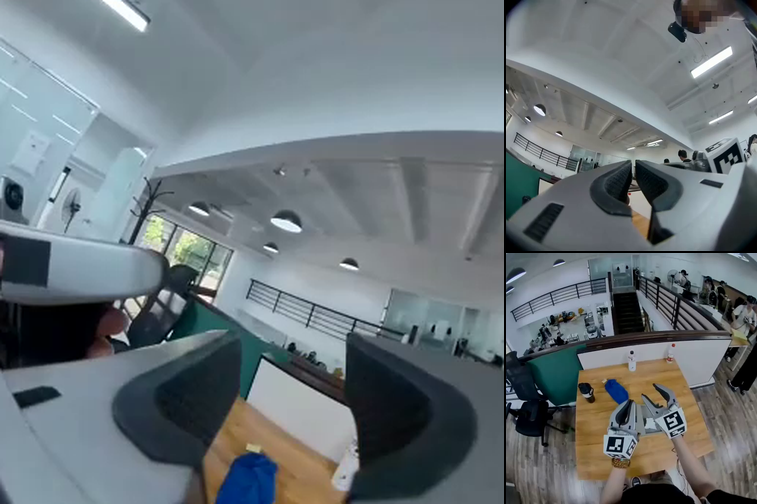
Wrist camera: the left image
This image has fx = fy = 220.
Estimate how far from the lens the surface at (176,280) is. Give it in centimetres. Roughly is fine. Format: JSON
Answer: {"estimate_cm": 152}
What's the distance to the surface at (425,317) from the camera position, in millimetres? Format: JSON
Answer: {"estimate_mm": 5041}
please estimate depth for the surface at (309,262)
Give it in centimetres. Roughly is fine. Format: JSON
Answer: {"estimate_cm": 745}
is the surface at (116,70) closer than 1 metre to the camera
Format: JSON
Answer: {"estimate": false}
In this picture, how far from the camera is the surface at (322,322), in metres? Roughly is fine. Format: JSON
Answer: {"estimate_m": 6.79}
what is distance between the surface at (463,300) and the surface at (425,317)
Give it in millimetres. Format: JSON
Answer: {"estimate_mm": 1186}
